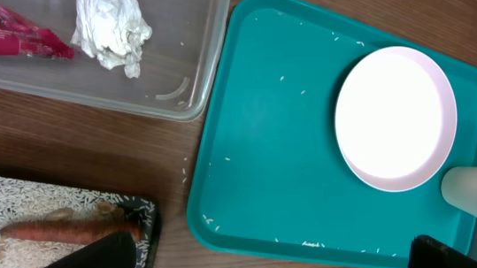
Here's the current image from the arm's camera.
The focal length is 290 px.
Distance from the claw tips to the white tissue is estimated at 255mm.
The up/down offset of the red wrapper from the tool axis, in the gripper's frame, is 46mm up.
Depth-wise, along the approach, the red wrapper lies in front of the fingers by 192mm.
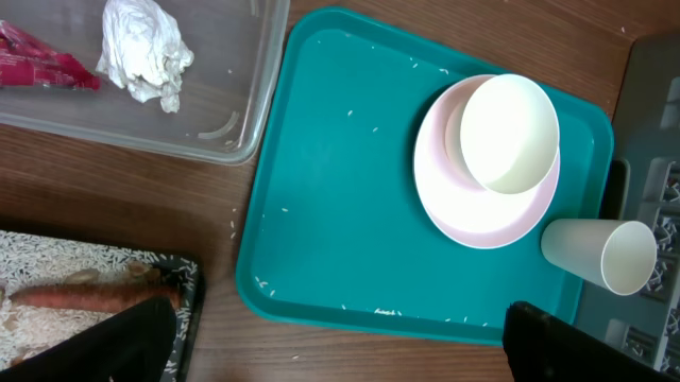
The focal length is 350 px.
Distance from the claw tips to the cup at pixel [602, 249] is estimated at 353mm.
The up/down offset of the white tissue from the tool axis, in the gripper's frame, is 50mm up.
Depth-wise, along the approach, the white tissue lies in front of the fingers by 204mm.
